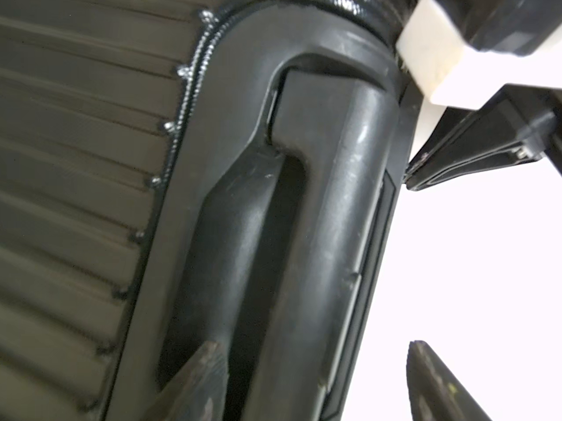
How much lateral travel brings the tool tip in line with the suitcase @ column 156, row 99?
5.8 centimeters to the left

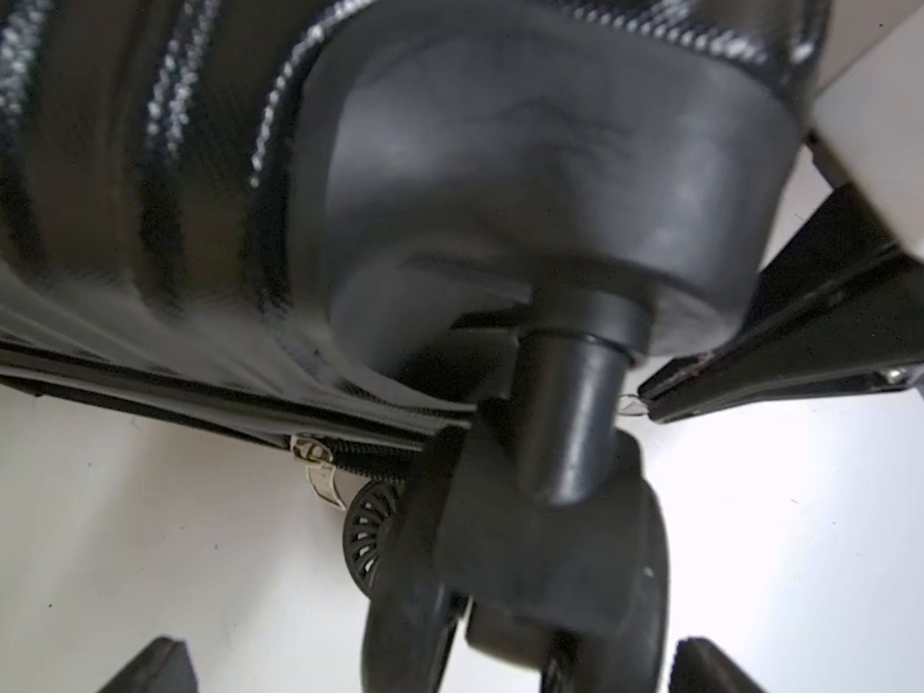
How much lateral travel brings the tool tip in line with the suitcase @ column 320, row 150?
1.3 centimeters to the left

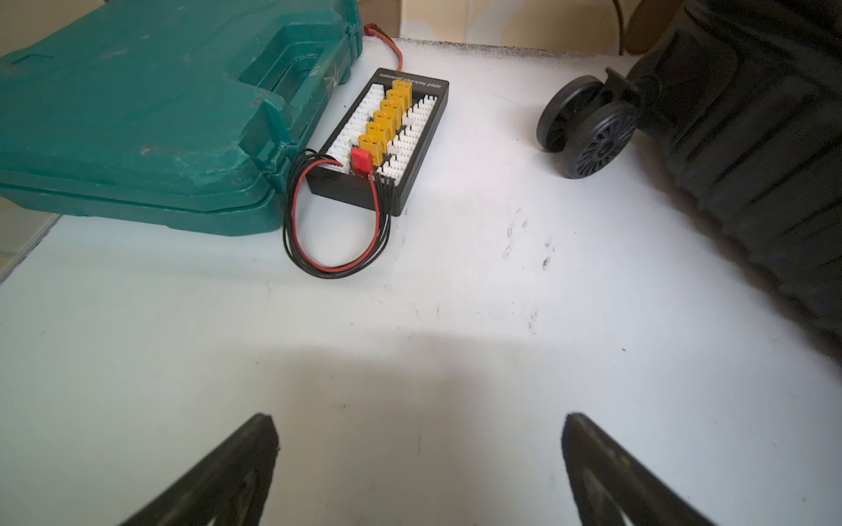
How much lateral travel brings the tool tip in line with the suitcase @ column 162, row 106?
14.2 centimeters to the left

